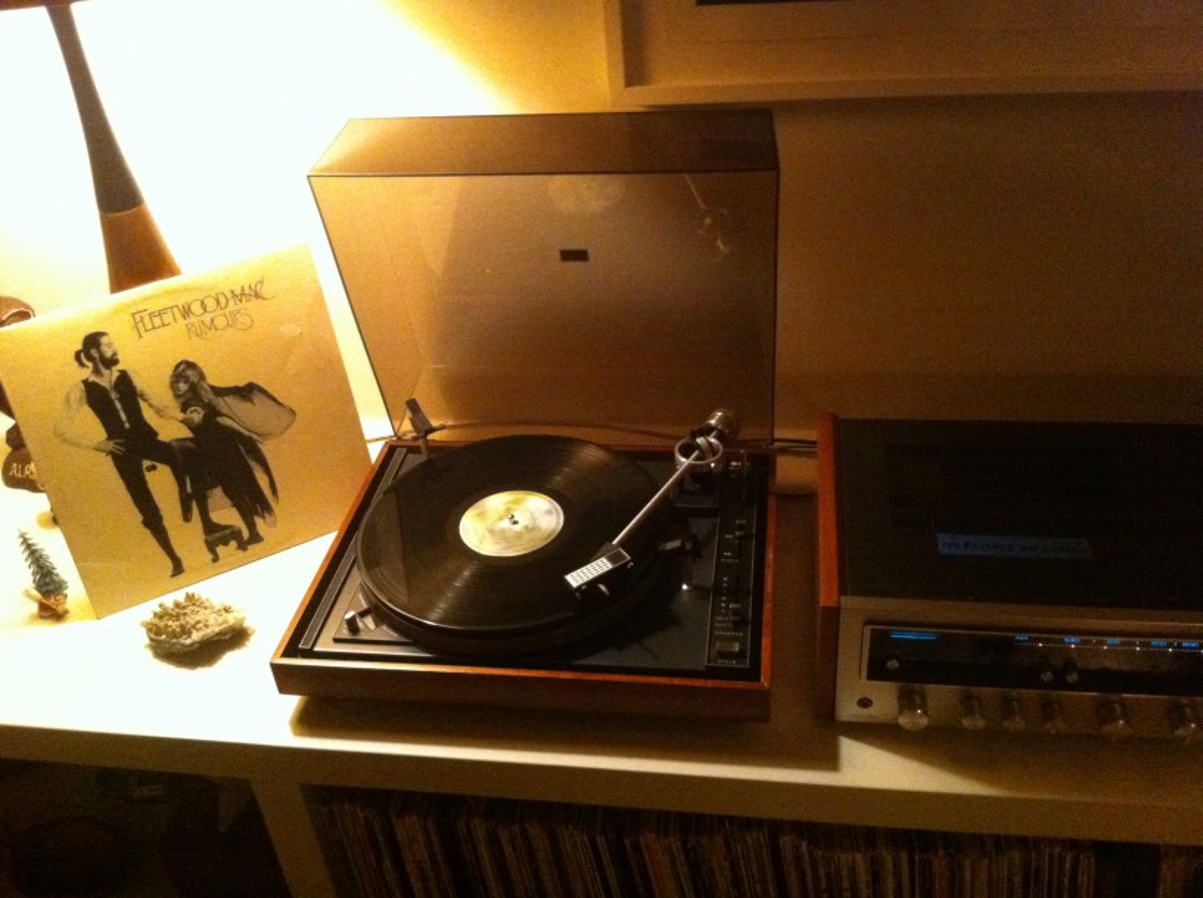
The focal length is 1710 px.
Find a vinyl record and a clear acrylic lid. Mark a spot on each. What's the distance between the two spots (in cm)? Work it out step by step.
Vinyl record: at (504, 543), depth ~ 153.9 cm
Clear acrylic lid: at (562, 266), depth ~ 168.9 cm
Gap in the image plane ~ 27.0 cm
Depth gap = 168.9 - 153.9 = 15.0 cm
Total distance = sqrt(gap in the image plane**2 + depth gap**2) = sqrt(27.0**2 + 15.0**2) = 30.9 cm
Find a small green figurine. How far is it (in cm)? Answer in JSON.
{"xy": [44, 578], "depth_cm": 164.0}
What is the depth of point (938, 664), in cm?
141.2
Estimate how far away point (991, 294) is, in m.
1.74
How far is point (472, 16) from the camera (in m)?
1.62
